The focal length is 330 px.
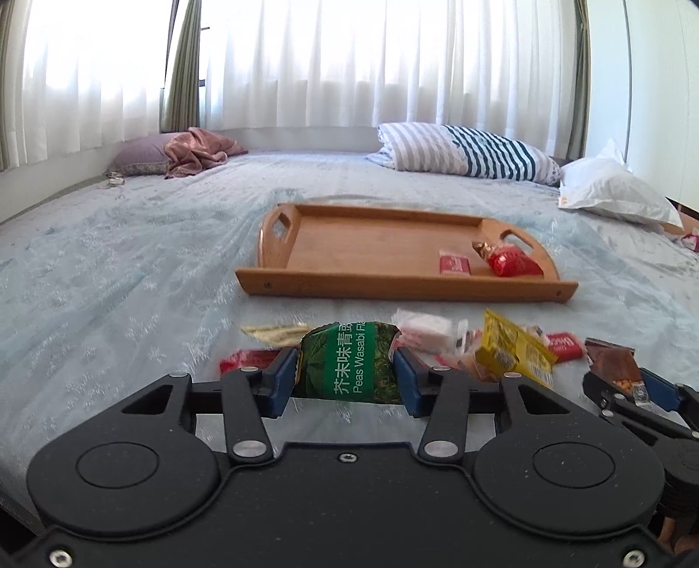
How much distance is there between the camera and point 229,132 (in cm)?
157.0

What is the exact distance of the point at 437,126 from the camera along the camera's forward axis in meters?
1.335

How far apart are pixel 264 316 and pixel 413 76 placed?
1632 mm

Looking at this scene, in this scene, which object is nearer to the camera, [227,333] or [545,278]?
[227,333]

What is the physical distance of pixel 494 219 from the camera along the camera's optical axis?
0.540 m

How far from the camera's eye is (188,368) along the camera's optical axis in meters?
0.197

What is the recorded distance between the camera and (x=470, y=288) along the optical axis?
0.302 metres

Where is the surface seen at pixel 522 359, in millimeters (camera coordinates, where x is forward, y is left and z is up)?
(184, -112, -54)

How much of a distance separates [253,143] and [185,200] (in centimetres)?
113.3

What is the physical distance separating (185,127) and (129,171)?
0.499 meters

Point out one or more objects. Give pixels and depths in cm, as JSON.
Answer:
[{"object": "white pillow", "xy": [612, 188], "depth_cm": 78.2}, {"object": "striped pillow", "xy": [463, 151], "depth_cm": 121.2}, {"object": "small red biscuit", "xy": [455, 265], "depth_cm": 34.9}, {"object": "wooden tray", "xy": [393, 284], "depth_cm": 29.7}, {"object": "purple cushion", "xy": [146, 153], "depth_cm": 101.0}, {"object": "red packet", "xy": [511, 262], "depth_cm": 32.2}]

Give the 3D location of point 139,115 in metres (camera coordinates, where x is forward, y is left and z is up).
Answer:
(1.074, 0.907, 0.690)

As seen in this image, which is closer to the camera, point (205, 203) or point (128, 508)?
point (128, 508)

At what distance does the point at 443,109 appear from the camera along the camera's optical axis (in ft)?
4.938

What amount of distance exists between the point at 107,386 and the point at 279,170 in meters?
0.928

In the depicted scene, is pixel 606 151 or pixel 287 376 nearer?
pixel 287 376

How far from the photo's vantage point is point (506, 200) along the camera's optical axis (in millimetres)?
860

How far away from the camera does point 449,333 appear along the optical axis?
0.227 metres
